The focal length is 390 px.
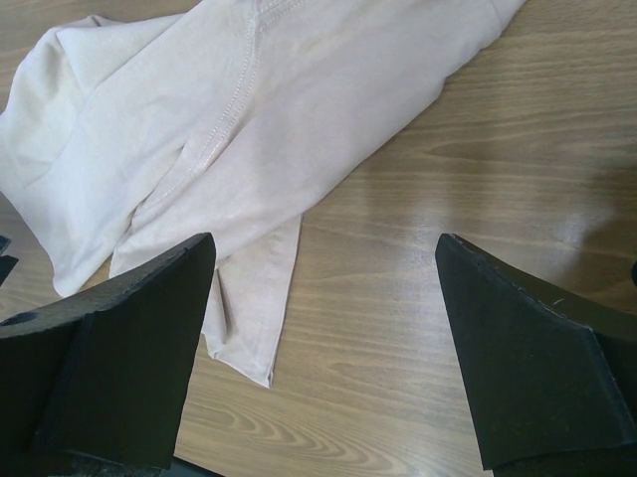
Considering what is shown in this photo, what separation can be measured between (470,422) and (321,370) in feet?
0.381

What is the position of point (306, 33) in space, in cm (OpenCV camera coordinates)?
(-1.1, -12.8, 25.9)

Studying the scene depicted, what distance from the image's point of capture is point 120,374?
82mm

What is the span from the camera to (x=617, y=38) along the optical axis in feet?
0.679

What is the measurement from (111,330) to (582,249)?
9.56 inches

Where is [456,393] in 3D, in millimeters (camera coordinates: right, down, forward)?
(94, 117, 270)

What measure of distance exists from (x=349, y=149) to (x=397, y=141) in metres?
0.032

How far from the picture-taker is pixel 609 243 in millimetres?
219

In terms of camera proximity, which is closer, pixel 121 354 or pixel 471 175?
pixel 121 354

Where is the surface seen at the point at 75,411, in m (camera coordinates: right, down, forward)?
(-0.044, 0.033, 0.069)

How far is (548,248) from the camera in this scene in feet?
0.763

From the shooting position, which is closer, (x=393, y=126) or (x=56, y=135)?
(x=393, y=126)

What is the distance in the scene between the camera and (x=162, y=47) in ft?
1.008

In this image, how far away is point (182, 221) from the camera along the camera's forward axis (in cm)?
31.5

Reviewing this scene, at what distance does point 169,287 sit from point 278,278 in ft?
0.705

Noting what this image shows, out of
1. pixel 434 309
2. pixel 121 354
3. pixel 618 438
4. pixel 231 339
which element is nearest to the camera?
pixel 618 438

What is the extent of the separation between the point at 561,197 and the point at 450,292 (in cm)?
13.5

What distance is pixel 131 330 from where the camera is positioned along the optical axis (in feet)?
0.282

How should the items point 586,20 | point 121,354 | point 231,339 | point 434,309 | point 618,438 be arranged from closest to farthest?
point 618,438 → point 121,354 → point 586,20 → point 434,309 → point 231,339

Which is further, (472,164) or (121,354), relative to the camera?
(472,164)

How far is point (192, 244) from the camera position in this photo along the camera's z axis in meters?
0.120

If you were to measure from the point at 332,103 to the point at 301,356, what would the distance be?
200 millimetres

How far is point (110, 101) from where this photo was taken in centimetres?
34.6
